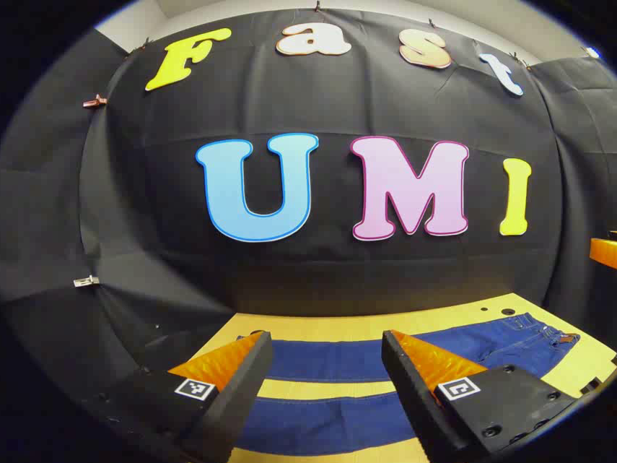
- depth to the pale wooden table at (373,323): 66.0 cm.
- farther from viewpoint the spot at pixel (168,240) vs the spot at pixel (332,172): The spot at pixel (168,240).
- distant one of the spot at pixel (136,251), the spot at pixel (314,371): The spot at pixel (136,251).
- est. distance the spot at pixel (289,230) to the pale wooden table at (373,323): 42.9 cm.
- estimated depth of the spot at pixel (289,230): 56.1 cm.
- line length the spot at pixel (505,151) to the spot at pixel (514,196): 16.2 cm.
